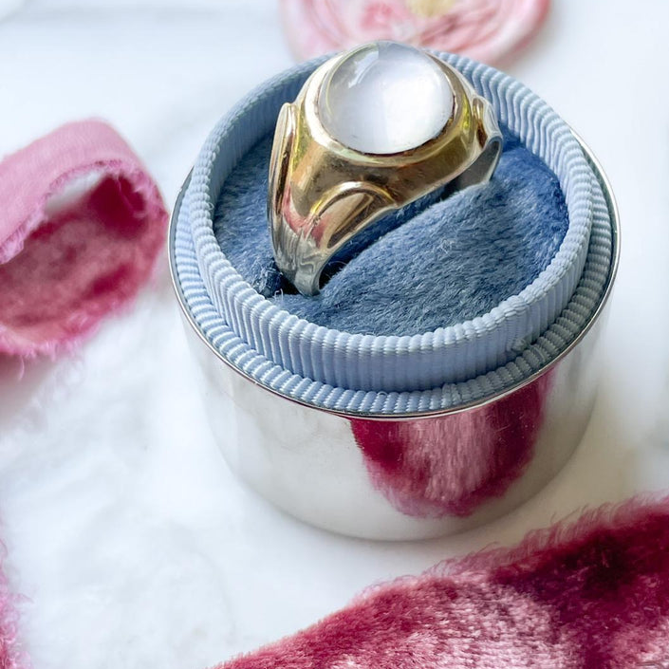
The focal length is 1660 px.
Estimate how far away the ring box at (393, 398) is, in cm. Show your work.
Endpoints: (451, 55), (451, 533)
Real size ~ 4.6 cm
Apparent size = 533 - 55 = 478 px
Depth = focal length * real size / apparent size = 1660 * 4.6 / 478 = 16.0 cm
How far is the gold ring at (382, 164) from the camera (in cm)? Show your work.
Endpoints: (273, 257), (493, 112)
Real size ~ 2.4 cm
Apparent size = sqrt((493 - 273)**2 + (257 - 112)**2) = 263 px
Depth = focal length * real size / apparent size = 1660 * 2.4 / 263 = 15.1 cm
